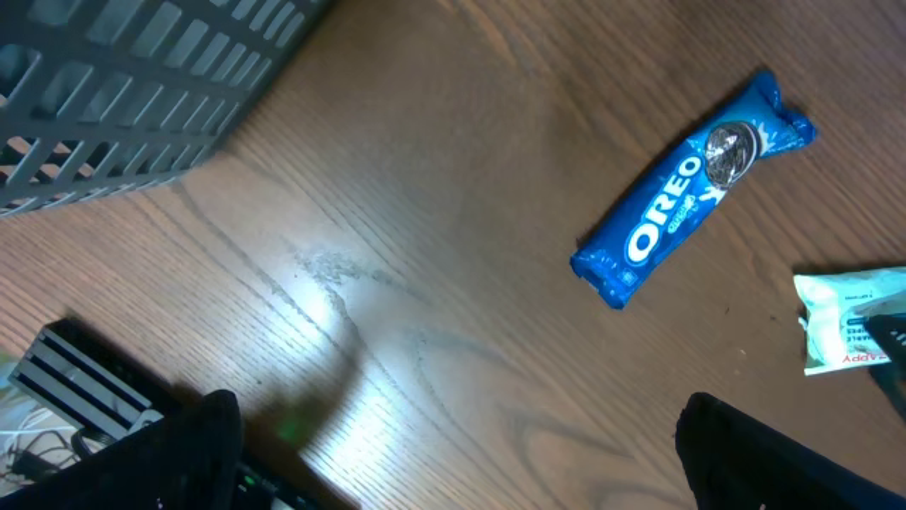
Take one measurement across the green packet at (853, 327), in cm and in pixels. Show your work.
Actual size ≈ 7.5 cm
Endpoints: (849, 274), (856, 366)
Size in the image = √((856 − 849)² + (366 − 274)²) = 92 px
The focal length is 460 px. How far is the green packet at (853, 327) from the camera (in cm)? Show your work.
Depth = focal length × actual size ÷ size in the image = 460 × 7.5 ÷ 92 = 37.5 cm
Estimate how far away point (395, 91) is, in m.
0.35
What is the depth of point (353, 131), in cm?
35.4
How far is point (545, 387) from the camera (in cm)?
38.6
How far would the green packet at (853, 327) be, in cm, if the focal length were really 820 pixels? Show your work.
Depth = focal length × actual size ÷ size in the image = 820 × 7.5 ÷ 92 = 66.8 cm
